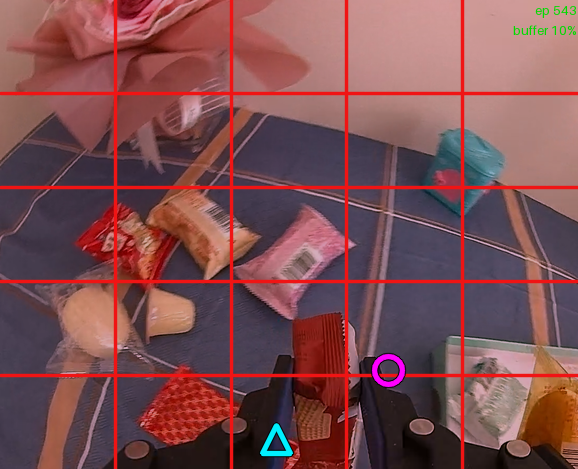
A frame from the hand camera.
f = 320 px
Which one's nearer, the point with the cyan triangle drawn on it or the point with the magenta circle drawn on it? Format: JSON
{"value": "point with the cyan triangle drawn on it"}
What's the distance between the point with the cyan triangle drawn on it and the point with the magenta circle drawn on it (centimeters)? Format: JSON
{"value_cm": 19.5}
